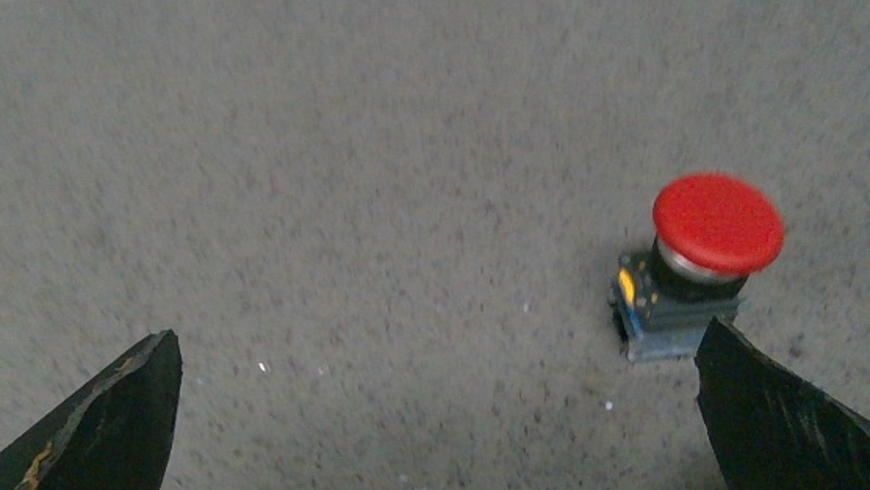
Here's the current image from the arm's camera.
Planning a pinch grasp on the red button at (715, 219): how wide is it?
(A) 1.8cm (B) 3.8cm
(B) 3.8cm
